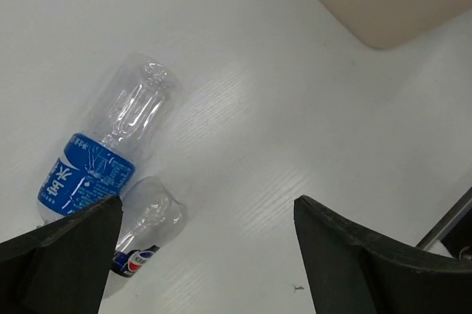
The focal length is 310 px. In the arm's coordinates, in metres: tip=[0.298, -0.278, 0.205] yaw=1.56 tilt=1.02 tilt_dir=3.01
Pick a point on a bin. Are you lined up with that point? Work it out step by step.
Bin: pixel (384, 0)
Spot straight below the gripper: (181, 198)
Offset right in the image ~ 0.214 m
Offset up in the image ~ 0.211 m
Image right, in the arm's axes = (cos(yaw), sin(yaw)) = (cos(1.56), sin(1.56)) = (0.011, 1.000)
Image up, in the arm's axes = (-sin(yaw), cos(yaw)) = (-1.000, 0.011)
Move = offset right * image right + offset up * image up = 0.214 * (0.011, 1.000) + 0.211 * (-1.000, 0.011) = (-0.209, 0.216) m
Target = tip + move = (0.298, -0.278) + (-0.209, 0.216) = (0.089, -0.062) m
Length of the move = sqrt((-0.209)**2 + 0.216**2) = 0.301 m
Lined up (within 0.02 m)? 0.301 >= 0.02, so no
